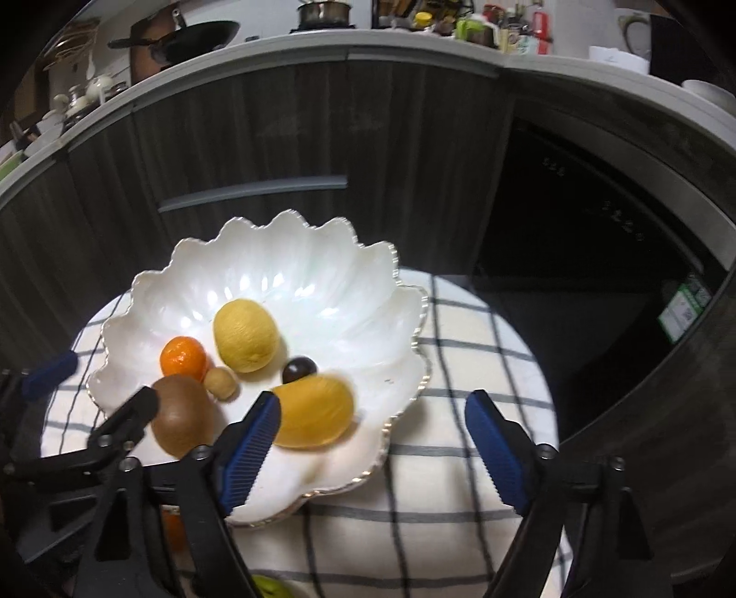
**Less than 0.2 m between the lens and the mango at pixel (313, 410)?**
yes

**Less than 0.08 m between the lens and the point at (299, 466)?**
no

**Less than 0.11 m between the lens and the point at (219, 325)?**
no

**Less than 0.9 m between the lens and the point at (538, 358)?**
yes

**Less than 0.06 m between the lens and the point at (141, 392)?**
no

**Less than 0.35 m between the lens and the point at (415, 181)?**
no

